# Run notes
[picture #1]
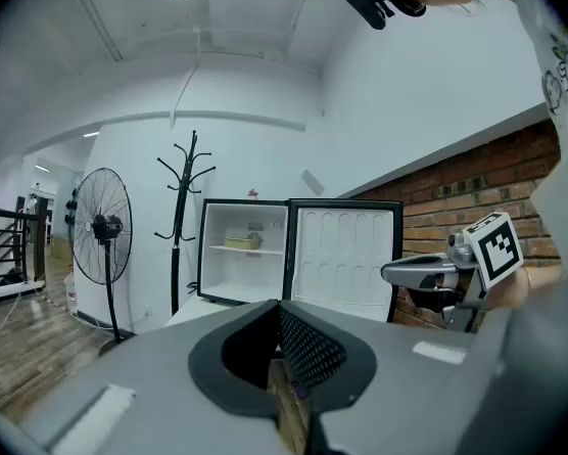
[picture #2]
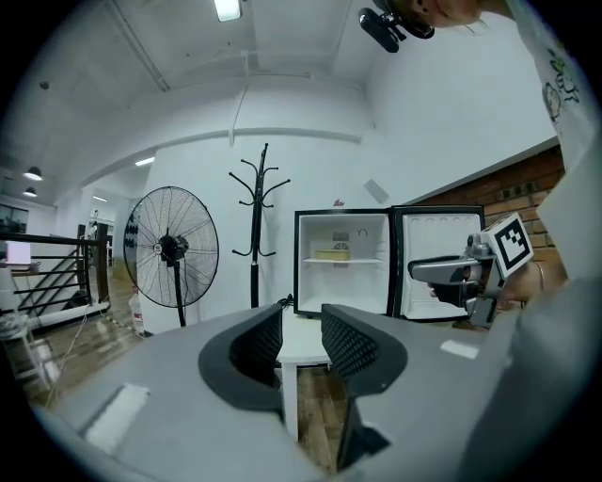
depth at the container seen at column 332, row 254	64 centimeters
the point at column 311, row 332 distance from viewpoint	48 centimeters
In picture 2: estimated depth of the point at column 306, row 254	70 centimeters
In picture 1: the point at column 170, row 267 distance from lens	100 centimeters
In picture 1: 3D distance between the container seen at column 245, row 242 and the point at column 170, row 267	80 centimeters
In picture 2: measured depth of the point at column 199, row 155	106 centimeters
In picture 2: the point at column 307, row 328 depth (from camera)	50 centimeters
